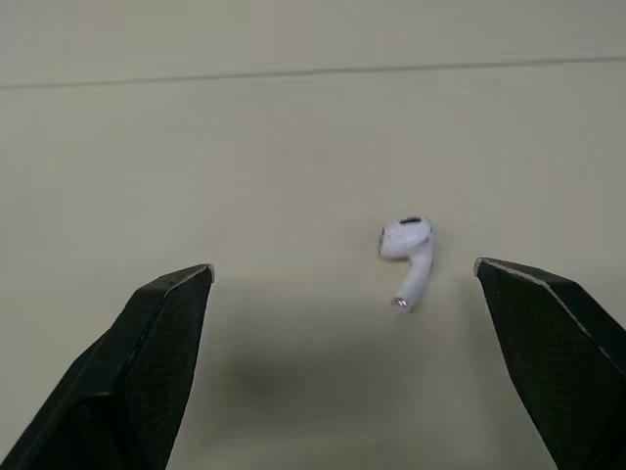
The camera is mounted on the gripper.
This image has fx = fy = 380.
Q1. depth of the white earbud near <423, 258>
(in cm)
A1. 11.4 cm.

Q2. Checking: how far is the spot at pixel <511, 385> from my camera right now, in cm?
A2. That's 9.3 cm.

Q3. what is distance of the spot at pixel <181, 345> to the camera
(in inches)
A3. Looks like 3.1 in.

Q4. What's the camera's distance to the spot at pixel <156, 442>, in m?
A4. 0.067 m.

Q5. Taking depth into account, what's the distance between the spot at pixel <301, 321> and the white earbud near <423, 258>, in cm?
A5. It comes to 4.1 cm.

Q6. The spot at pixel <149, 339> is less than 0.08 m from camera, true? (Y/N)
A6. Y

